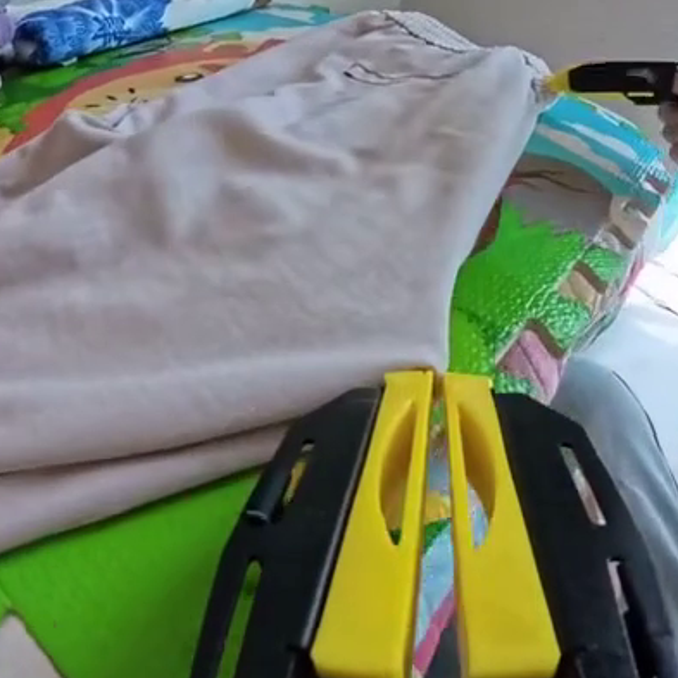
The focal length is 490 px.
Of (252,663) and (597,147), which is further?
(597,147)

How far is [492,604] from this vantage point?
0.207ft

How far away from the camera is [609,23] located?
46.64 inches

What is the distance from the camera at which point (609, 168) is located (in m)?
0.449

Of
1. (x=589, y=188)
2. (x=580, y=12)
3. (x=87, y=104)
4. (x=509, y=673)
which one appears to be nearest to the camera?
(x=509, y=673)

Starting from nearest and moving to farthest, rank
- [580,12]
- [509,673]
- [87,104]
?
[509,673] < [87,104] < [580,12]

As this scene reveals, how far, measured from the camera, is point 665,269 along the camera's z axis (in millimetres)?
1539

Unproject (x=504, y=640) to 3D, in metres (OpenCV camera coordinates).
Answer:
(0.022, 0.043, 0.058)

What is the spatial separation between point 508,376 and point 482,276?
0.077 m

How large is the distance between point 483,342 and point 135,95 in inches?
19.82

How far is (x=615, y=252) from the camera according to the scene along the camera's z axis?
356mm

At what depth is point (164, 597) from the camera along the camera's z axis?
17.4cm

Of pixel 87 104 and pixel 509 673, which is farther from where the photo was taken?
pixel 87 104

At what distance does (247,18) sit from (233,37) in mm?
143

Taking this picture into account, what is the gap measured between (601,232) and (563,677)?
394mm

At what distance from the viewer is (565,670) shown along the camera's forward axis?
0.053 m

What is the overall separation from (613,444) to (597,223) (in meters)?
0.189

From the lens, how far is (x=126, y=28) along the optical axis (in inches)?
25.99

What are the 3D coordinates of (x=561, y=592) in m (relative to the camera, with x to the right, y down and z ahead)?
(0.032, 0.038, 0.062)

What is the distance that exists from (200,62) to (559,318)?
22.59 inches

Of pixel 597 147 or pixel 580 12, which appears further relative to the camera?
pixel 580 12

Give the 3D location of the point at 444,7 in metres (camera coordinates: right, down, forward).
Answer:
(0.322, -1.212, 1.527)

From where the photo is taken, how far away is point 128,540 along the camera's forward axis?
18.9 centimetres
